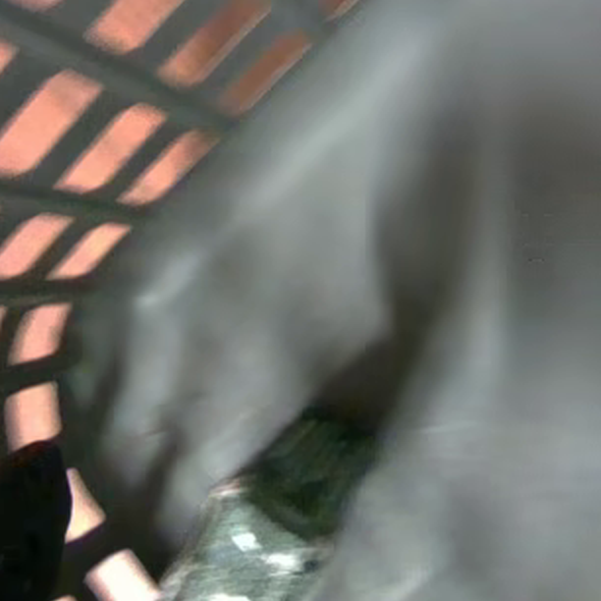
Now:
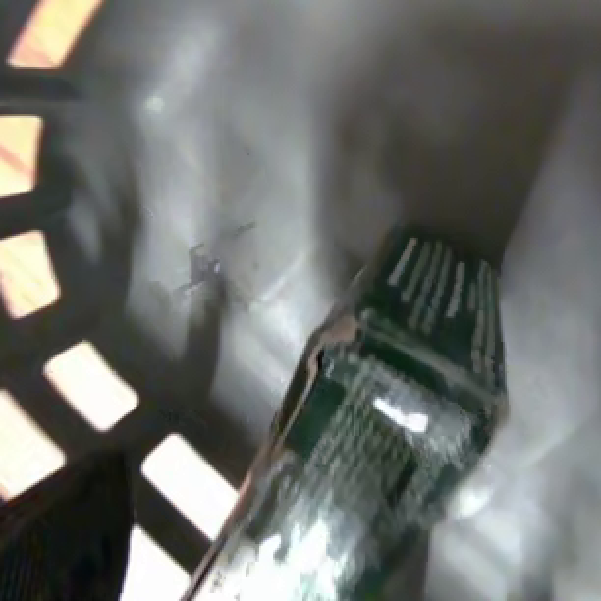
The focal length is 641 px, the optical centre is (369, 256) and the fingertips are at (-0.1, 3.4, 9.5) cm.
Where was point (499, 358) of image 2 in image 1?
[341, 515]
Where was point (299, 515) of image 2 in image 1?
out of view
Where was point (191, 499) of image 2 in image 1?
[128, 599]
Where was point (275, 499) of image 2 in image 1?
[185, 593]
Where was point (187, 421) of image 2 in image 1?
[136, 534]
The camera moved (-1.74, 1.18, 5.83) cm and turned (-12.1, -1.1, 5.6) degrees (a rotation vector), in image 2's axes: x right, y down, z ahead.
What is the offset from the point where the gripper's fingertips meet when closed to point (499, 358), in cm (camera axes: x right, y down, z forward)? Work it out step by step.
Match in image 1: (341, 515)
Lens distortion: small
Corrected for the turn = (341, 515) rotated by (12.1, 1.1, -5.6) degrees = (372, 369)
Disparity in x = 372 - 499 = -127 px
Pixels from centre = 372 - 369 = 3 px
Depth = (focal length × move right - pixels from centre × move ahead) / disparity = (641 × (-1.74) - 3 × 5.83) / (-127) = (-1115.34 - 17.49) / (-127) = -1132.83 / (-127) = 8.9 cm
Right of the camera = (x - centre x) × depth / focal length = (499 - 369) × 8.9 / 641 = 1.8 cm
Down from the camera = (y - centre y) × depth / focal length = (358 - 256) × 8.9 / 641 = 1.4 cm
Offset = (right, down, depth) - fingertips = (1.8, 1.4, 8.9) - (-0.1, 3.4, 9.5) = (1.9, -2.0, -0.6) cm
Is that point where the fingertips would close? no
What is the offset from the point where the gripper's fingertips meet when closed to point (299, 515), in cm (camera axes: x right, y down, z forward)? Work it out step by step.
Match in image 1: out of view, so can't triangulate
Depth by eye ≈ 8.5 cm
Right of the camera = (x - centre x) × depth / focal length = (299 - 369) × 8.5 / 641 = -0.9 cm
Down from the camera = (y - centre y) × depth / focal length = (515 - 256) × 8.5 / 641 = 3.4 cm
Offset = (right, down, depth) - fingertips = (-0.9, 3.4, 8.5) - (-0.1, 3.4, 9.5) = (-0.8, 0.0, -1.0) cm
Is that point where the fingertips would close? yes
